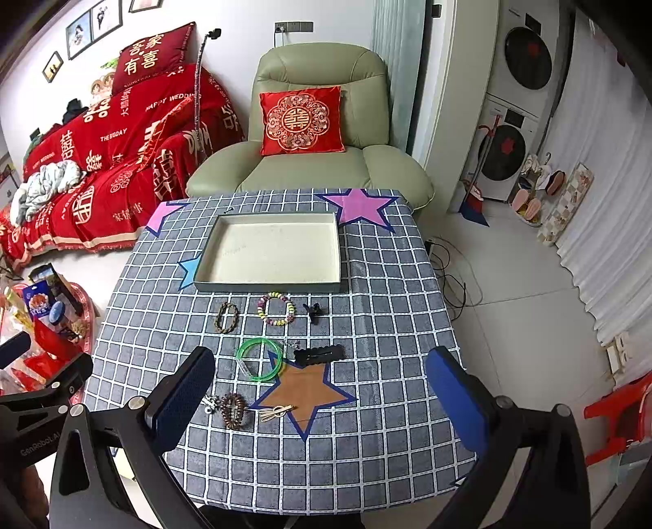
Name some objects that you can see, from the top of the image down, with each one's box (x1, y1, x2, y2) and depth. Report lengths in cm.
1. green leather armchair: [186, 43, 434, 208], 102.5 cm
2. red patterned pillow: [260, 86, 345, 156], 102.8 cm
3. white washing machine: [462, 94, 538, 201], 152.4 cm
4. shallow rectangular box: [194, 212, 340, 293], 54.5 cm
5. colorful beaded bracelet: [257, 292, 296, 326], 44.6 cm
6. black hair clip: [303, 303, 325, 324], 45.2 cm
7. black hair clip: [294, 344, 345, 367], 40.0 cm
8. brown beaded bracelet: [219, 393, 247, 430], 34.6 cm

